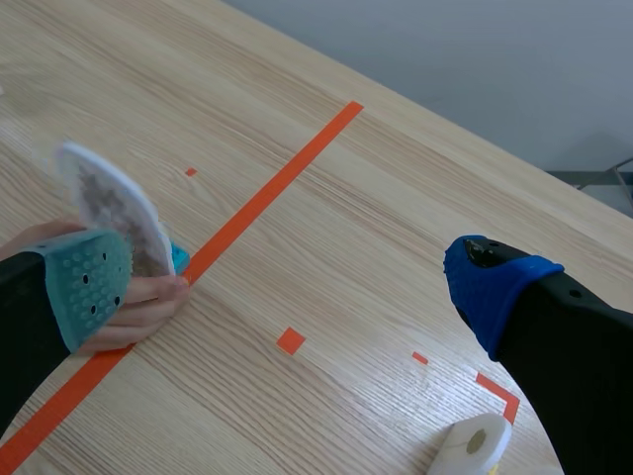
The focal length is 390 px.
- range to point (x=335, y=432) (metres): 0.313
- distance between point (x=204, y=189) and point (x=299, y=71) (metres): 0.246
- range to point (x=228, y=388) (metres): 0.317
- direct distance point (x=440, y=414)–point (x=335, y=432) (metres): 0.094
